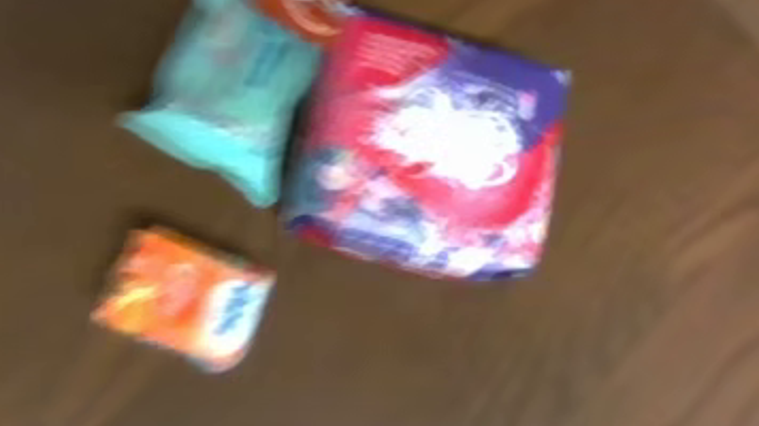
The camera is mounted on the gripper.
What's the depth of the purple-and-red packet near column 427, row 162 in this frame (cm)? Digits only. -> 35.6
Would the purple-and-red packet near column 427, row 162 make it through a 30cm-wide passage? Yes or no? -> yes
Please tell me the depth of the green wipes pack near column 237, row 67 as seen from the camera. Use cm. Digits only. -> 38.0
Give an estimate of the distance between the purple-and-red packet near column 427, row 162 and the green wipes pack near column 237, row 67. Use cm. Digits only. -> 11.8
